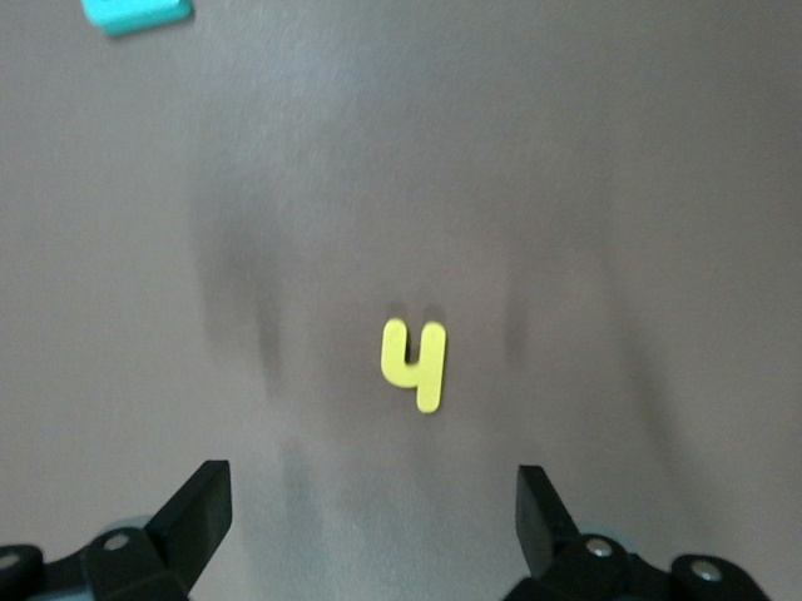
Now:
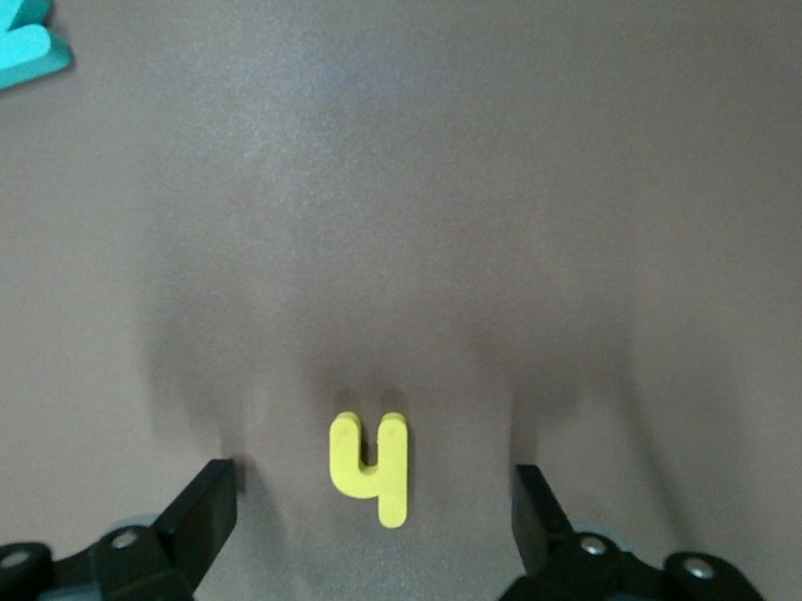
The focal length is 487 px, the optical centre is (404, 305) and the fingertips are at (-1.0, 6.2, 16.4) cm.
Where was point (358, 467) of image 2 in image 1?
[403, 361]
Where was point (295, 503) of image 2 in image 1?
[347, 390]
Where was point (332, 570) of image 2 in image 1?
[374, 445]
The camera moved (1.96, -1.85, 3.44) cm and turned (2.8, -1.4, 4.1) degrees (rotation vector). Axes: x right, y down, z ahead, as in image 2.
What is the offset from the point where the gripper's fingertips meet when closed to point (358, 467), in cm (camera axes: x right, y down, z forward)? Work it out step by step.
Match in image 1: (403, 361)
Lens distortion: small
With the camera's turn undone = (403, 361) rotated by (-2.8, 1.4, -4.1) degrees = (420, 385)
Disparity in y = 385 − 467 = -82 px
Pixels from centre = 385 − 305 = 80 px
Depth = (focal length × move down − pixels from centre × move ahead) / disparity = (487 × (-1.85) − 80 × 3.44) / (-82) = (-900.95 − 275.2) / (-82) = -1176.15 / (-82) = 14.3 cm
Right of the camera = (x − centre x) × depth / focal length = (358 − 404) × 14.3 / 487 = -1.4 cm
Down from the camera = (y − centre y) × depth / focal length = (467 − 305) × 14.3 / 487 = 4.8 cm
From the fingertips = (right, down, depth) − fingertips = (-1.4, 4.8, 14.3) − (-1.0, 6.2, 16.4) = (-0.4, -1.4, -2.1) cm
Between the fingers? maybe
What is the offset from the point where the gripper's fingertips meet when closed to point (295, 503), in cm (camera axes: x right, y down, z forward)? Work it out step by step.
Match in image 1: (347, 390)
Lens distortion: small
With the camera's turn undone = (347, 390) rotated by (-2.8, 1.4, -4.1) degrees = (366, 418)
Disparity in y = 418 − 503 = -85 px
Pixels from centre = 418 − 305 = 113 px
Depth = (focal length × move down − pixels from centre × move ahead) / disparity = (487 × (-1.85) − 113 × 3.44) / (-85) = (-900.95 − 388.72) / (-85) = -1289.67 / (-85) = 15.2 cm
Right of the camera = (x − centre x) × depth / focal length = (295 − 404) × 15.2 / 487 = -3.4 cm
Down from the camera = (y − centre y) × depth / focal length = (503 − 305) × 15.2 / 487 = 6.2 cm
From the fingertips = (right, down, depth) − fingertips = (-3.4, 6.2, 15.2) − (-1.0, 6.2, 16.4) = (-2.4, 0.0, -1.2) cm
Between the fingers? maybe
